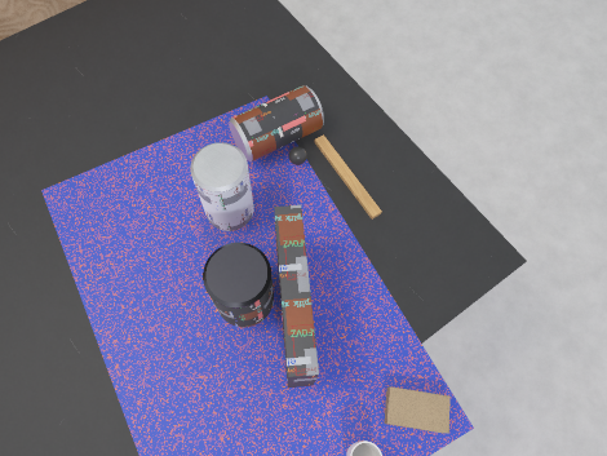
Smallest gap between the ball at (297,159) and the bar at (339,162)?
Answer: 1.0 in
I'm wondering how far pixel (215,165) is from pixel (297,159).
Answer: 6.2 in
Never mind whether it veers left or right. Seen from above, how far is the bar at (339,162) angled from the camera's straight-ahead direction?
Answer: 37°
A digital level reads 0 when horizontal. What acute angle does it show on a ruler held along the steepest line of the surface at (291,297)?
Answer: 0°
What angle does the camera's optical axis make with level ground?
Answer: 67°
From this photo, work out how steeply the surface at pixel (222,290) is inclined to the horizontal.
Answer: 1°
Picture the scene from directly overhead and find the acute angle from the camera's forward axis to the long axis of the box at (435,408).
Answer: 86°
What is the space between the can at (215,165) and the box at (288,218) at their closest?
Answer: 2.0 in
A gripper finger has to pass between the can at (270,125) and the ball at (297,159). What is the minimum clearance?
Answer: 0.3 in
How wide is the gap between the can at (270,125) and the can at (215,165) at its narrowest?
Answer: 1.5 in
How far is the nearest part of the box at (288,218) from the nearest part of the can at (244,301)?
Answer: 0.3 in
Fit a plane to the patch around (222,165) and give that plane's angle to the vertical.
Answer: 90°
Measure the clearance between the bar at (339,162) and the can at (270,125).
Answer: 0.4 in
